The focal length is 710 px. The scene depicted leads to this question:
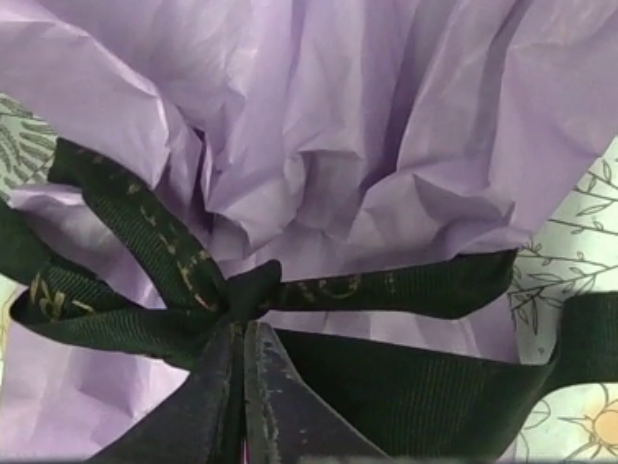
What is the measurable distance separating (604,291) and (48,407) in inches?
6.12

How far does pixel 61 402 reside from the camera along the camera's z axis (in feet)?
0.623

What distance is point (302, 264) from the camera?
0.174 m

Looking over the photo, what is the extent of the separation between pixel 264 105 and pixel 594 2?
3.02 inches

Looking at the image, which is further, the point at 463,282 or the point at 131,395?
the point at 131,395

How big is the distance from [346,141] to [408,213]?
0.071 ft

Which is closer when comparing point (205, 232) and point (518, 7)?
point (518, 7)

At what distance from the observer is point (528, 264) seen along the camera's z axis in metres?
0.204

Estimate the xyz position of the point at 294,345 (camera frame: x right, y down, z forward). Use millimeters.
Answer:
(-3, 24, 151)

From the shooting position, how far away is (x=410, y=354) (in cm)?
15.3

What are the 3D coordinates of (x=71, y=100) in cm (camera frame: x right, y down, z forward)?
(-5.7, -3.1, 16.5)

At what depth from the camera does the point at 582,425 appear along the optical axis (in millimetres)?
203

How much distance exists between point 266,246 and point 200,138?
3.2 centimetres

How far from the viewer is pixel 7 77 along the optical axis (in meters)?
0.159

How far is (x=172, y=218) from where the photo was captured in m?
0.163

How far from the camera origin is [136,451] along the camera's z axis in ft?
0.265

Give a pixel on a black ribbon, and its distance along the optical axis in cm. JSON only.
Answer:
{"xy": [120, 310], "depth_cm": 15.8}

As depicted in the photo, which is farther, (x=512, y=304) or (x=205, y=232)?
(x=512, y=304)
